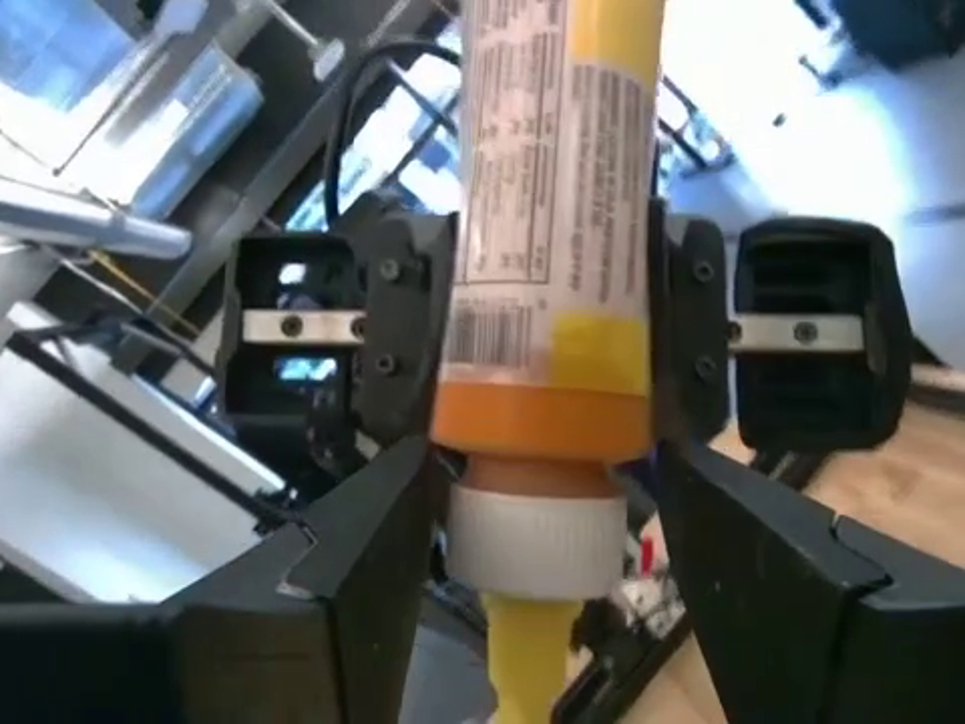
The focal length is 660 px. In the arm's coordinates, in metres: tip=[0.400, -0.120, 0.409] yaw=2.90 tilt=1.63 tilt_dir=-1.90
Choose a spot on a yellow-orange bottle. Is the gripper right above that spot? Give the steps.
Yellow-orange bottle: pixel (545, 369)
Going straight down, the gripper lands at: (560, 470)
Gap right in the picture ≈ 0.013 m (as if seen from straight overhead; perspective puts the point's pixel left of the landing spot)
Gap up in the picture ≈ -0.005 m (as if seen from straight overhead; perspective puts the point's pixel above the landing spot)
Picture right, in the arm's axes = (cos(yaw), sin(yaw)) = (cos(2.90), sin(2.90)) = (-0.971, 0.239)
Picture up, in the arm's axes = (-sin(yaw), cos(yaw)) = (-0.239, -0.971)
Move = gap right × picture right + gap up × picture up = 0.013 × (-0.971, 0.239) + (-0.005) × (-0.239, -0.971) = (-0.011, 0.008) m
Target = tip + move = (0.400, -0.120) + (-0.011, 0.008) = (0.389, -0.112) m
Distance to move = √((-0.011)² + 0.008²) = 0.014 m
Lined up (within 0.02 m)? 0.014 < 0.02, so yes
